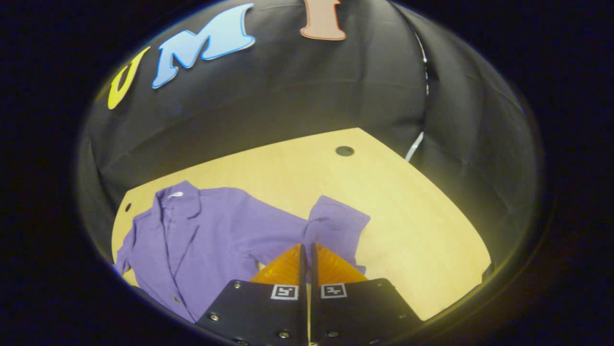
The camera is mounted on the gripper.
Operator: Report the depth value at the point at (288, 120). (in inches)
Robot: roughly 19.1 inches
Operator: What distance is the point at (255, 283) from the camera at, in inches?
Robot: roughly 2.7 inches
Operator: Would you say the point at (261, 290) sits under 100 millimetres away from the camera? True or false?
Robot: true
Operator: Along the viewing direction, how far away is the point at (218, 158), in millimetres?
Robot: roughly 482 millimetres
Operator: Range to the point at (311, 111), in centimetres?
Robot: roughly 48.4 centimetres
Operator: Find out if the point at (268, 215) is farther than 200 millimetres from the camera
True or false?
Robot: true
